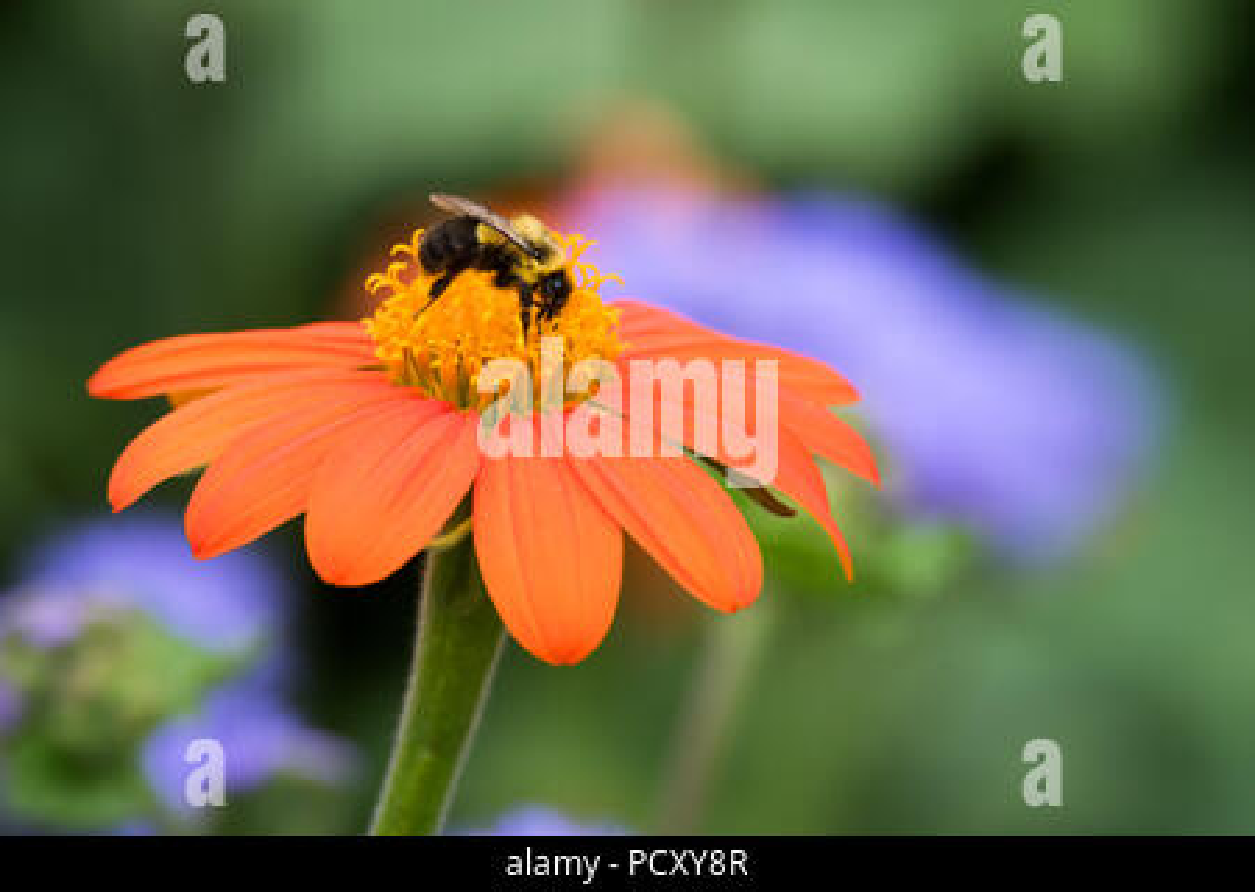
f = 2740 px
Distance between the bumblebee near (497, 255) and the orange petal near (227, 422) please 4.5 cm.
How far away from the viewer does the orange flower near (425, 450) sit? 21.9 cm.
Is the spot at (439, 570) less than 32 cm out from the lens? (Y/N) Y.
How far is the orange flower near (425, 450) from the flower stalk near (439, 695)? 2.3 cm.
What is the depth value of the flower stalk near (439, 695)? 23.0 cm.
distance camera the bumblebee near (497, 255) 25.9 cm.
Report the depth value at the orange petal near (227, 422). 22.2 cm.
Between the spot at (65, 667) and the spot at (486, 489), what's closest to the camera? The spot at (486, 489).
